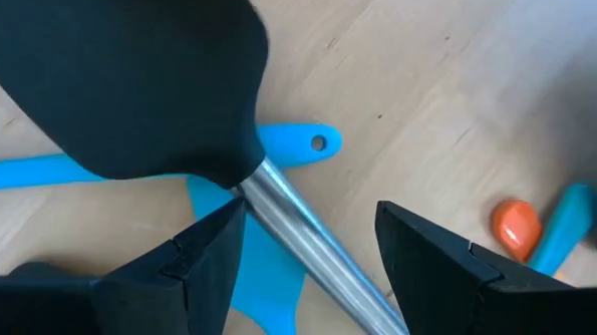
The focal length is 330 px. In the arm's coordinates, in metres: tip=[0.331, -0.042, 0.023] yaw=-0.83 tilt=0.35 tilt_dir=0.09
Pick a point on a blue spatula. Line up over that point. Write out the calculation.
Blue spatula: at (286, 138)
Where the gripper would land: (298, 205)
Error right in the picture ≈ -0.001 m
Error up in the picture ≈ 0.025 m
Picture right, in the arm's axes = (cos(yaw), sin(yaw)) = (cos(-0.83), sin(-0.83)) = (0.675, -0.738)
Picture up, in the arm's axes = (-sin(yaw), cos(yaw)) = (0.738, 0.675)
Move = error right × picture right + error up × picture up = -0.001 × (0.675, -0.738) + 0.025 × (0.738, 0.675) = (0.018, 0.018) m
New position = tip + move = (0.331, -0.042) + (0.018, 0.018) = (0.349, -0.024) m
Distance to move = √(0.018² + 0.018²) = 0.025 m
Lined up before the move (within 0.02 m)? 0.025 ≥ 0.02, so no
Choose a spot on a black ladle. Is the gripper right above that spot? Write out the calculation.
Black ladle: at (115, 69)
Where the gripper would land: (298, 205)
Error right in the picture ≈ -0.060 m
Error up in the picture ≈ 0.048 m
Picture right, in the arm's axes = (cos(yaw), sin(yaw)) = (cos(-0.83), sin(-0.83)) = (0.675, -0.738)
Picture up, in the arm's axes = (-sin(yaw), cos(yaw)) = (0.738, 0.675)
Move = error right × picture right + error up × picture up = -0.060 × (0.675, -0.738) + 0.048 × (0.738, 0.675) = (-0.005, 0.077) m
New position = tip + move = (0.331, -0.042) + (-0.005, 0.077) = (0.326, 0.035) m
Distance to move = √((-0.005)² + 0.077²) = 0.077 m
Lined up (within 0.02 m)? 0.077 ≥ 0.02, so no
